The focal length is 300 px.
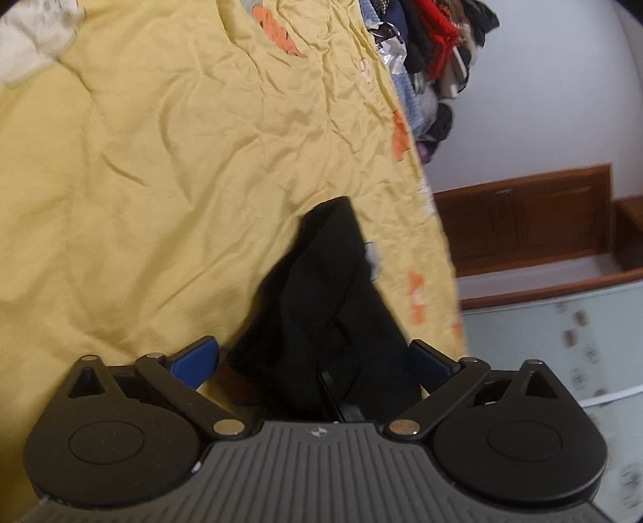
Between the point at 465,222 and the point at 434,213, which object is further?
the point at 465,222

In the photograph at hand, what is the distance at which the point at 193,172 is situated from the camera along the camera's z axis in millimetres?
147

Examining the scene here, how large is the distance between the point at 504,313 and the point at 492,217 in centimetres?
125.9

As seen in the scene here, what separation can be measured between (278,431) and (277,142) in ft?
0.67

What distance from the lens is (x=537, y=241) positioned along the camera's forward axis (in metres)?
2.33

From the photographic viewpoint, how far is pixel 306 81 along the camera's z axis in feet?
0.87

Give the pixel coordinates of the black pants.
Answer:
(321, 306)

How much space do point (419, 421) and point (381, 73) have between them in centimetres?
67.8

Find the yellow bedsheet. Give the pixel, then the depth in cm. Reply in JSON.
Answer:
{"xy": [161, 161], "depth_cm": 13.0}

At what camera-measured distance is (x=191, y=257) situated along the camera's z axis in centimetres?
14.3

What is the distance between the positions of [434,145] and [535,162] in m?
1.00

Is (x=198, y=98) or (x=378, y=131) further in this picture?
(x=378, y=131)

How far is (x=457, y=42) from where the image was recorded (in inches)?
53.08

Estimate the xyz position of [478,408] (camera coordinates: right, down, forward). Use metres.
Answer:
(0.041, 0.035, 0.063)

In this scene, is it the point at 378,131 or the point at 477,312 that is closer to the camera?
the point at 378,131

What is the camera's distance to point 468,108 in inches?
78.91

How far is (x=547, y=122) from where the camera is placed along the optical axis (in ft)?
5.75

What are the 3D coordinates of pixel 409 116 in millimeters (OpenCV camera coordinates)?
(306, -515, 885)

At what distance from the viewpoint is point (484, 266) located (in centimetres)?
273.1
